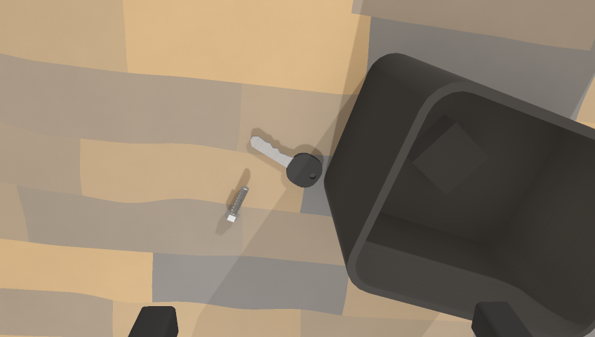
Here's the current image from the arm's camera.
Comparing the spot at pixel (248, 88) with the bin at pixel (485, 221), the nearer to the camera is the spot at pixel (248, 88).
Measured point to point, the bolt at pixel (238, 202) and the key at pixel (292, 164) are 4 cm apart.
The segment joining the spot at pixel (443, 184) and the bin at pixel (485, 221) has a length of 6 cm.
The camera depth at the spot at pixel (181, 7) is 21 cm.
The depth of the spot at pixel (567, 170) is 24 cm.
